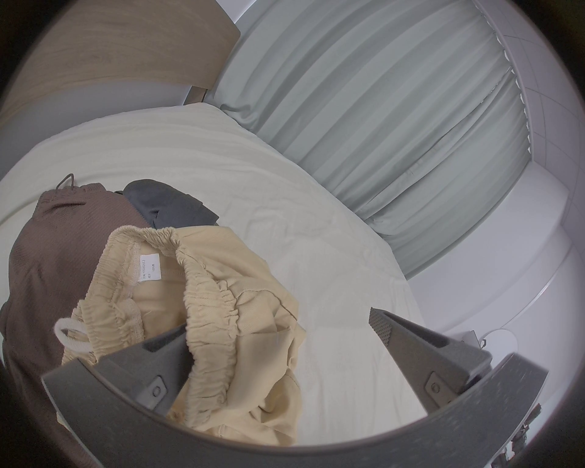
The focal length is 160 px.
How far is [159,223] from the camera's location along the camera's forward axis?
0.520 feet

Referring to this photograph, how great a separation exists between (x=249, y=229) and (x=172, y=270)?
0.641 ft

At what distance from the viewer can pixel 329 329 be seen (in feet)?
0.96

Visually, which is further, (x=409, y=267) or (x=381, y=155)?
(x=409, y=267)

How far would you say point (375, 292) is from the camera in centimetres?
54.8

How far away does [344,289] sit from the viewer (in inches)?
16.50

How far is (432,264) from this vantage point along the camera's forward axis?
156.0cm

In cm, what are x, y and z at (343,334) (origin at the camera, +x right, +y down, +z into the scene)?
(11.3, 22.2, 30.6)

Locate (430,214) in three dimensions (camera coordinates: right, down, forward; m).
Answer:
(1.315, -0.188, 1.198)

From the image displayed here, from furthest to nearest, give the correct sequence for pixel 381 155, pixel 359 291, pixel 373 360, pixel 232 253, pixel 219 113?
pixel 381 155, pixel 219 113, pixel 359 291, pixel 373 360, pixel 232 253

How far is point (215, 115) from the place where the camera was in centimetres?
64.4

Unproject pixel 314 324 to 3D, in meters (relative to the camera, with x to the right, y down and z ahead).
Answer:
(0.044, 0.175, 0.281)

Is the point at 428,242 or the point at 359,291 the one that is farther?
the point at 428,242

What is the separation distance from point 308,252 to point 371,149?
939 millimetres

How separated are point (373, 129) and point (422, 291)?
1917 mm

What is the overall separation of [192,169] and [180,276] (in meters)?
0.28

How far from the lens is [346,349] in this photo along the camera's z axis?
11.17 inches

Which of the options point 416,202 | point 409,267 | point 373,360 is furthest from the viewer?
point 409,267

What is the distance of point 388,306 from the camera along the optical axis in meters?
0.54

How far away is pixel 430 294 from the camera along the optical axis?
4.823 ft

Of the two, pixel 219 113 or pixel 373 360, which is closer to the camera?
pixel 373 360

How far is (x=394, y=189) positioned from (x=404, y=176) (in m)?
0.13

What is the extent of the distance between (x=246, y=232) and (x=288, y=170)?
1.914 ft
